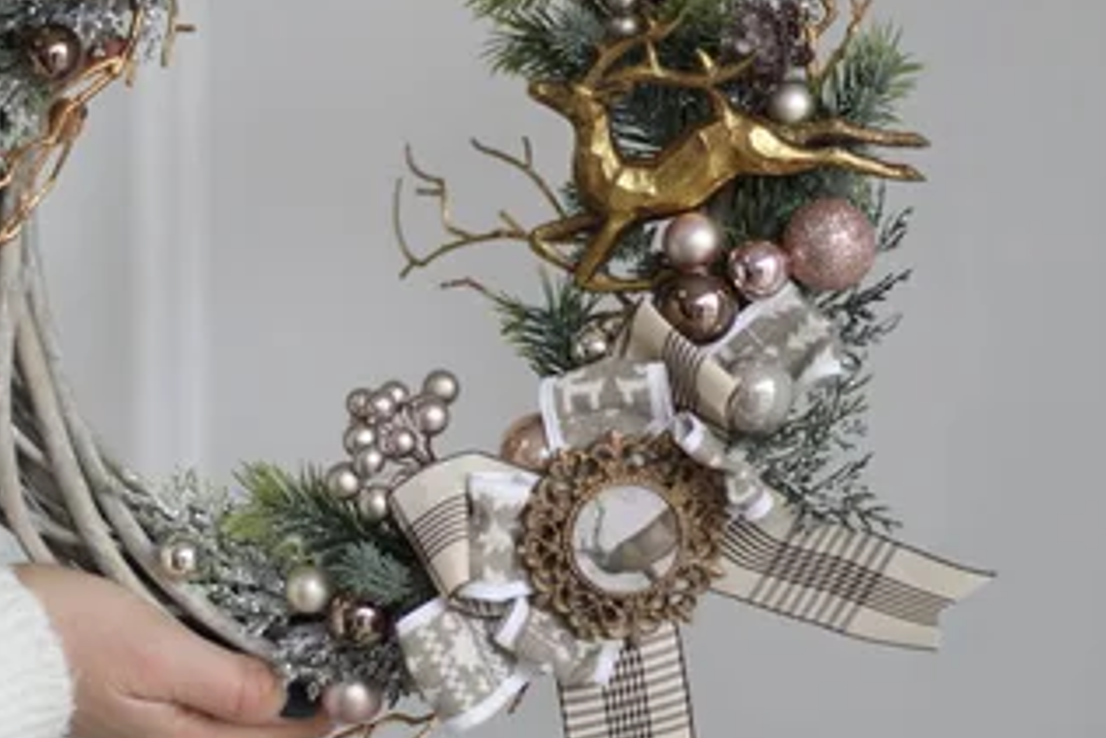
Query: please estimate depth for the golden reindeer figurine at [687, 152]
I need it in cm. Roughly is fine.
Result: approximately 105 cm
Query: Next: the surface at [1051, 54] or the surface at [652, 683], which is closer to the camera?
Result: the surface at [652, 683]
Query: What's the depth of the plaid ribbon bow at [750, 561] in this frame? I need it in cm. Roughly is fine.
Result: approximately 106 cm
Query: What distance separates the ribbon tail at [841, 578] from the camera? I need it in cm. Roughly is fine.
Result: approximately 105 cm
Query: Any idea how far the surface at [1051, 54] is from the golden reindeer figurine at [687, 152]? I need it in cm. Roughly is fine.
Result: approximately 26 cm
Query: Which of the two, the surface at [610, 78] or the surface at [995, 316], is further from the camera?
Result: the surface at [995, 316]
